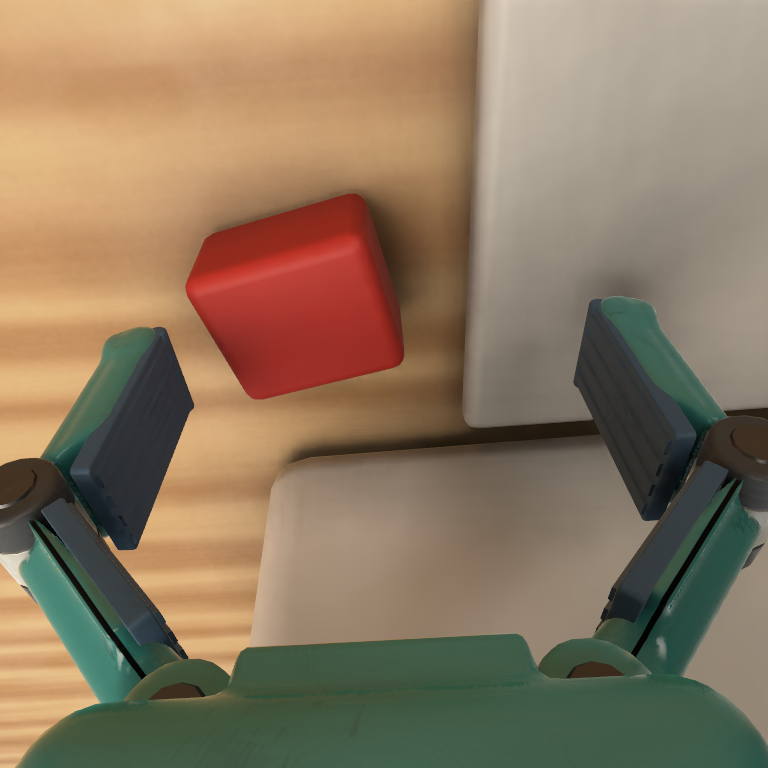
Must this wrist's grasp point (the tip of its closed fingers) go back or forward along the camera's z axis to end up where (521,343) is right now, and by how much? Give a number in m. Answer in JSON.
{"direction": "forward", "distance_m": 0.026}

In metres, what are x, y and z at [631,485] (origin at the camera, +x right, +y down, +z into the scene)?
(0.049, 0.020, 0.111)

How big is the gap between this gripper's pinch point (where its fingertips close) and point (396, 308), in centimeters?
2.1

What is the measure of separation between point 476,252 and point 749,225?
0.223ft

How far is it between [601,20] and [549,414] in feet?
0.357

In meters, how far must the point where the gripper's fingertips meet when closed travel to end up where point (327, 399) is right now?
0.058

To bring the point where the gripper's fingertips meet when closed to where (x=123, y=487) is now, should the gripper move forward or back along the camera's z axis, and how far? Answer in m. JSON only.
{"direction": "back", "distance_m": 0.031}

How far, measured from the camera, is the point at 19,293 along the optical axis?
0.521 ft

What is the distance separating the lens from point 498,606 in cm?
15.1

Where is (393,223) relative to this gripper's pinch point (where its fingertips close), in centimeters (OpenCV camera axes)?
(0.4, -3.5, 1.3)

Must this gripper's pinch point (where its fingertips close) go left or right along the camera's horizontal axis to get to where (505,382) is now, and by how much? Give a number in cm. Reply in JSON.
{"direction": "right", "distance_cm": 3.8}

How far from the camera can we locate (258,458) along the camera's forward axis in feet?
0.684

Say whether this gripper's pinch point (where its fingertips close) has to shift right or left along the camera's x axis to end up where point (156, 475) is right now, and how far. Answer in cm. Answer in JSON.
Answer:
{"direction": "left", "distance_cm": 4.7}

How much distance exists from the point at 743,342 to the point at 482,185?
9.5 centimetres

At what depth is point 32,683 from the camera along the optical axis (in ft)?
1.084

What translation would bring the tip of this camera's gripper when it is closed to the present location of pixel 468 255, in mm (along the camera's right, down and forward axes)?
(25, -28, 20)

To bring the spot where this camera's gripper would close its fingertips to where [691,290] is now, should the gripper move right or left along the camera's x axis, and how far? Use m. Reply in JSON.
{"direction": "right", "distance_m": 0.085}

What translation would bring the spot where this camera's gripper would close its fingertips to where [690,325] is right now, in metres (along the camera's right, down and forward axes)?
(0.089, -0.009, 0.024)

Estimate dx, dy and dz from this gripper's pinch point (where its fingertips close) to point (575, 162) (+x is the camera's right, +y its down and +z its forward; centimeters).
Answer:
(4.5, -4.3, -0.8)

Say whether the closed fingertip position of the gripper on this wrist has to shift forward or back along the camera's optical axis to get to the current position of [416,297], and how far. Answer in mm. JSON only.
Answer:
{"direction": "forward", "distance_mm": 29}
